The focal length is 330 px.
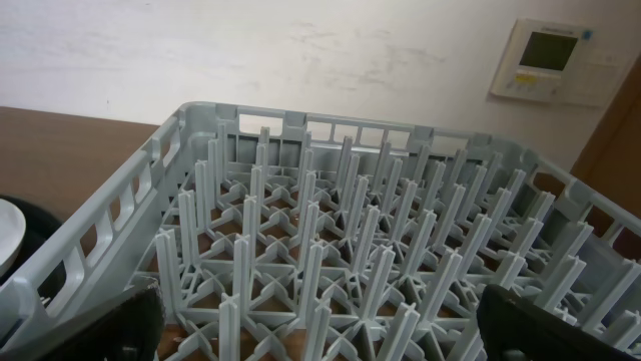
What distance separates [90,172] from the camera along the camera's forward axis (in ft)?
1.448

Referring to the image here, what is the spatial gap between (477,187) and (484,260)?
105mm

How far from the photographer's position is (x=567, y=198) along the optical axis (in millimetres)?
394

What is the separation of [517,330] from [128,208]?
0.970 ft

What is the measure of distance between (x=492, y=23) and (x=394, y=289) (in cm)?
48.6

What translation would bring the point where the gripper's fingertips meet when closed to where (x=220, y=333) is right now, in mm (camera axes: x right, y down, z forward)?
(-57, 55, 95)

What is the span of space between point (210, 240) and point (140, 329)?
0.880 feet

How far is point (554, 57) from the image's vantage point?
0.566 meters

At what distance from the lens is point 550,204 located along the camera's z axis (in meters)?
0.398

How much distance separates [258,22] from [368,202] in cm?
34.3

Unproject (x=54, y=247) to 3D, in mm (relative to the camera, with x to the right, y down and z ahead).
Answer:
(-156, 40, 191)

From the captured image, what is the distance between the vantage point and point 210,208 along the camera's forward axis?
0.383 m

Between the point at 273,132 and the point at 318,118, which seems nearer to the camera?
the point at 318,118

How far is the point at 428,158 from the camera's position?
1.625 feet

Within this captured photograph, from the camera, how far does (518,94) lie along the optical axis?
0.595 m

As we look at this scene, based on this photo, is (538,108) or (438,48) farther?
(538,108)

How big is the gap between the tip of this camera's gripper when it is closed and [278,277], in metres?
0.226

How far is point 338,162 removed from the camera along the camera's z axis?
0.489 metres

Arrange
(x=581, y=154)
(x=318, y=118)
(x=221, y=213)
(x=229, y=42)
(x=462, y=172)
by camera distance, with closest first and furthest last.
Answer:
(x=221, y=213)
(x=318, y=118)
(x=462, y=172)
(x=229, y=42)
(x=581, y=154)

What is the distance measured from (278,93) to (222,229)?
31.1 cm

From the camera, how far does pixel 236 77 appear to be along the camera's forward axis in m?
0.570

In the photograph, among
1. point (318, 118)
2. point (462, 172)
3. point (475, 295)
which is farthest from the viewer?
point (462, 172)

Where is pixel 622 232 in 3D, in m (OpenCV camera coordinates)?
(0.321, 0.055, 0.339)

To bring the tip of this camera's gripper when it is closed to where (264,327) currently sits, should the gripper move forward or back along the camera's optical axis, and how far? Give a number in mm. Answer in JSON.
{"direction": "forward", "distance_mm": 159}

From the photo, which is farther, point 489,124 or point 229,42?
point 489,124

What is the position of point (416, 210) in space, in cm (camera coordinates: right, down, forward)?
(13.6, 4.2, 45.0)

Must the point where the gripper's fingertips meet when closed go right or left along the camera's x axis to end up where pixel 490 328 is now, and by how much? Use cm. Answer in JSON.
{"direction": "right", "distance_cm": 4.8}
